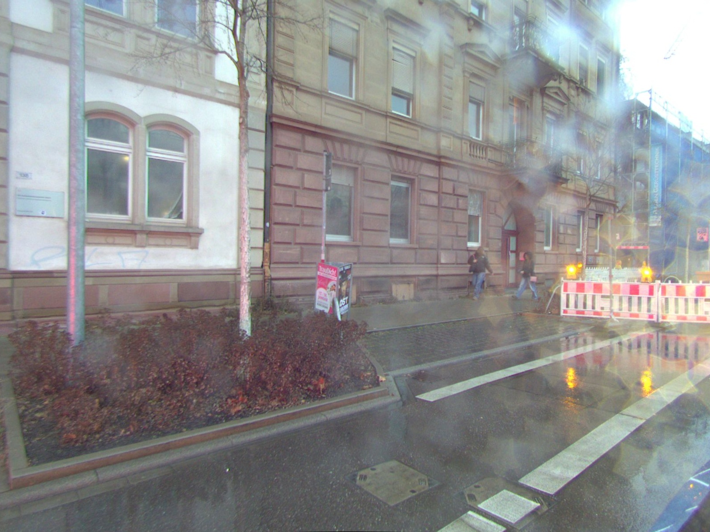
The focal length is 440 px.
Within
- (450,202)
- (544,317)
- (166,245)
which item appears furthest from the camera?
(450,202)

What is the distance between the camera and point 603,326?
10.3m

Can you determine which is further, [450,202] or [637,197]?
[637,197]

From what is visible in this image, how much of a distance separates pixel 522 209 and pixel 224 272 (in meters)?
13.1

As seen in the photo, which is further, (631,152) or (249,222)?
(631,152)

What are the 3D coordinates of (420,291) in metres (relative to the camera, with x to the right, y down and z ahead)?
(2.00, 0.75, 13.36)

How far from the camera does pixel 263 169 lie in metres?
9.89

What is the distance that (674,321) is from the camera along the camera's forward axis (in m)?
10.7

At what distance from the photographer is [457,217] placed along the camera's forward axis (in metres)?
14.4

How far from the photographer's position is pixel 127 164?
8331 mm

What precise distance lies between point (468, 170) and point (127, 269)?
10858 millimetres

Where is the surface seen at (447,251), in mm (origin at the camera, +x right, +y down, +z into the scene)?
(2930, -436, 14059)

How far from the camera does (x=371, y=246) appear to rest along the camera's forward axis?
39.6 feet

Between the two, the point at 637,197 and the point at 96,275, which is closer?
the point at 96,275

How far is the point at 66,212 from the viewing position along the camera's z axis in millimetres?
7569

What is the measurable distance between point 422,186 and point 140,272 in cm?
827

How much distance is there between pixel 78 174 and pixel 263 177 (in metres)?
3.58

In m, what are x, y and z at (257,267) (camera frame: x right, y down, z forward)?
(-2.19, 0.04, 9.86)

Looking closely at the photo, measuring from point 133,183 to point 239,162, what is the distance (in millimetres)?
2192

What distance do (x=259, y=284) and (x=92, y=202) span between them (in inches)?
142

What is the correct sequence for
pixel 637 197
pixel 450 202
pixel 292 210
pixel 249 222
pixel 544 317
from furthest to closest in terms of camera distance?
1. pixel 637 197
2. pixel 450 202
3. pixel 544 317
4. pixel 292 210
5. pixel 249 222

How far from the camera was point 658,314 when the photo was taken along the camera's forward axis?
10850 millimetres

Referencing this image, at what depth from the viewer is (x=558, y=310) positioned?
471 inches
